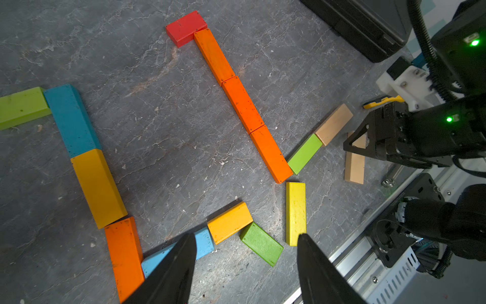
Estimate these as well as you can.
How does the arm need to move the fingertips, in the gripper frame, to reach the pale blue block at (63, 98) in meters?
left by 0.234 meters, up by 0.042 meters and forward by 0.159 meters
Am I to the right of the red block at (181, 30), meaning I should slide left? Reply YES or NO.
YES
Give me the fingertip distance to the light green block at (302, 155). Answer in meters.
approximately 0.219 meters
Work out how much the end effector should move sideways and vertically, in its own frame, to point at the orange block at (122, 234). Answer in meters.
left by 0.151 meters and down by 0.096 meters
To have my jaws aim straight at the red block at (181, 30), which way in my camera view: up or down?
up
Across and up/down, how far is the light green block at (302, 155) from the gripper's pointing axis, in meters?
right by 0.098 meters and down by 0.053 meters
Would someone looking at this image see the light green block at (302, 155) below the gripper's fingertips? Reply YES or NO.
NO
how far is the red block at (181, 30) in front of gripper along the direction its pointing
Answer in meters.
approximately 0.260 meters
